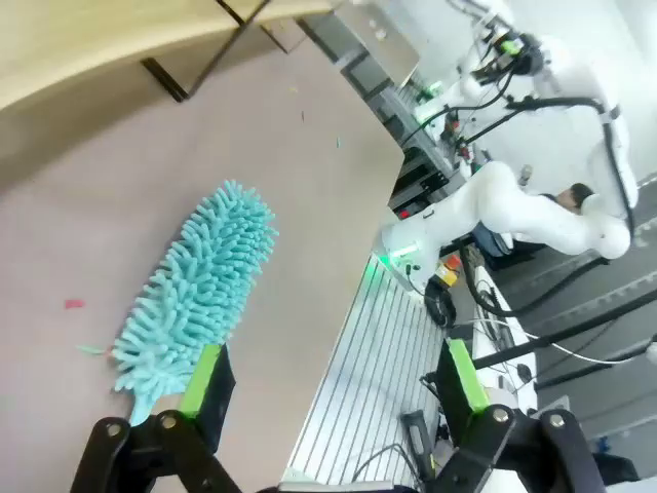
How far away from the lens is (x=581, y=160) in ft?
9.994

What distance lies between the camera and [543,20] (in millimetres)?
2364

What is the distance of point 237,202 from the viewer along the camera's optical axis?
45.8 cm

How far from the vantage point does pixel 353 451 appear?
0.660 m

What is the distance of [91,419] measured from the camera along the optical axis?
26.7cm

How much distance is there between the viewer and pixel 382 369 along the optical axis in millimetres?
828

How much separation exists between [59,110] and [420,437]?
0.914 meters

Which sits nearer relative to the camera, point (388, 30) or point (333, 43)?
point (388, 30)

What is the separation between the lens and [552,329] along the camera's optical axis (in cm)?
287.5

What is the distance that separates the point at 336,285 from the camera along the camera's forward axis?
1.978ft

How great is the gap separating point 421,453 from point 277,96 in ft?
2.774

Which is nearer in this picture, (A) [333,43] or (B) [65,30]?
(B) [65,30]

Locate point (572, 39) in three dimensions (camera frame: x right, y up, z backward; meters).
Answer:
(2.094, 1.844, -2.363)

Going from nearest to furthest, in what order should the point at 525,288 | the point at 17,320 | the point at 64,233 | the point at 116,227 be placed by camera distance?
the point at 17,320, the point at 64,233, the point at 116,227, the point at 525,288

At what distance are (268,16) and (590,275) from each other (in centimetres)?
354.5

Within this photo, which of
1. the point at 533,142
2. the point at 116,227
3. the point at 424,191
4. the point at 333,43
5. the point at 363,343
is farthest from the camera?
the point at 533,142

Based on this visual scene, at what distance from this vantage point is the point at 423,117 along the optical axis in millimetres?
1869

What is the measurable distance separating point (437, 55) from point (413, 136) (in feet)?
5.586

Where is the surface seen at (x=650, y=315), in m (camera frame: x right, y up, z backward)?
(2.532, -0.501, -2.139)

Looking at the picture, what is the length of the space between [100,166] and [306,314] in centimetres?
34.0

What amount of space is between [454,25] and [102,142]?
10.919 feet

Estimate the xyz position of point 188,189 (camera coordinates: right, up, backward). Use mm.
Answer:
(-185, 82, -457)

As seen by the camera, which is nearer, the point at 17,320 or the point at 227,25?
the point at 17,320
